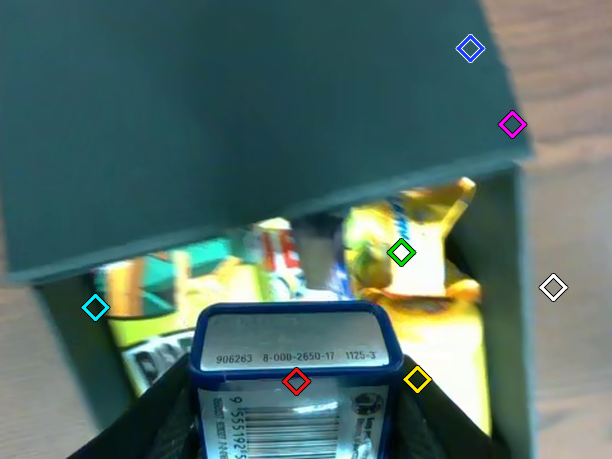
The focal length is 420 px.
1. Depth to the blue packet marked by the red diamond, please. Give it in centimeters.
7.5 centimeters.
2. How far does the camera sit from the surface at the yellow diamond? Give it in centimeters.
Roughly 7.9 centimeters from the viewpoint.
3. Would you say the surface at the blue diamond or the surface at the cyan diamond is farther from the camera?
The surface at the cyan diamond is further.
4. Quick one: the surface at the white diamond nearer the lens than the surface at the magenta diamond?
no
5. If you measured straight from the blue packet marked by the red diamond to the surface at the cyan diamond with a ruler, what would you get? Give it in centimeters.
Estimated: 15.5 centimeters.
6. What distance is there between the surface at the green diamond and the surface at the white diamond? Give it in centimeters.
It's about 13.8 centimeters.
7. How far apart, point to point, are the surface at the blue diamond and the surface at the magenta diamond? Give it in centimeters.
Somewhere around 3.4 centimeters.
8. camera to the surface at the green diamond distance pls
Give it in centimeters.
Approximately 20.0 centimeters.
